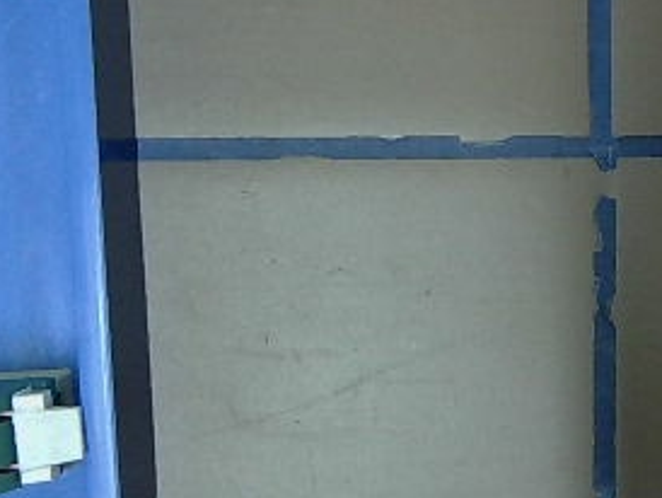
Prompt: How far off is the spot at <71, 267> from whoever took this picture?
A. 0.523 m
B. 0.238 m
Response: A

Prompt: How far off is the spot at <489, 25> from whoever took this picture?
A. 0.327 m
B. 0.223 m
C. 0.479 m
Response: C

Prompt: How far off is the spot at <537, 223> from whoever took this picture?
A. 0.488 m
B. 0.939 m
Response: A

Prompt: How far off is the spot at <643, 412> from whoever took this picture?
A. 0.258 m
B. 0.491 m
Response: B

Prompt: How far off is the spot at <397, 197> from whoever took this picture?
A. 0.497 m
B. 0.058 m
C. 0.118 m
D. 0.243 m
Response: A

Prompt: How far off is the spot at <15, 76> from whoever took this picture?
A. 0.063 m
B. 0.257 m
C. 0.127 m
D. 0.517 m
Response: D

